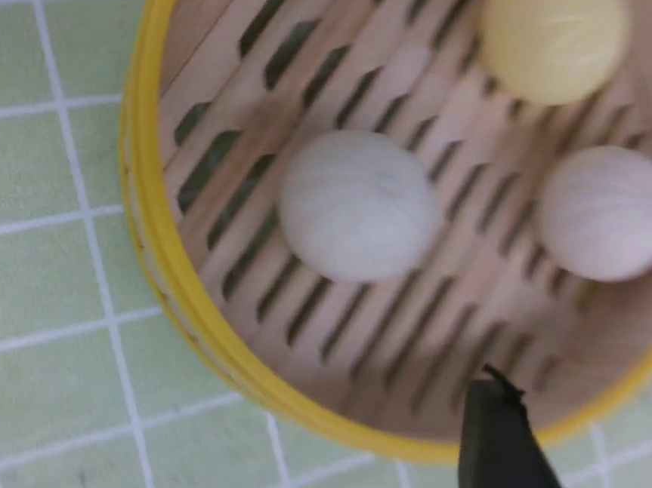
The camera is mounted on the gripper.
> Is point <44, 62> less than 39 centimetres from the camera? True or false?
True
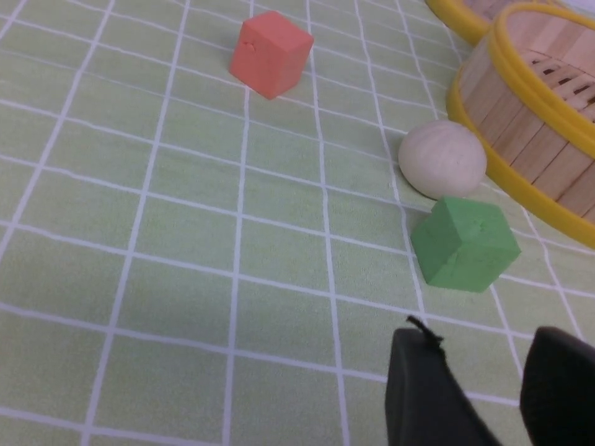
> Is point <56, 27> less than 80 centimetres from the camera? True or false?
True
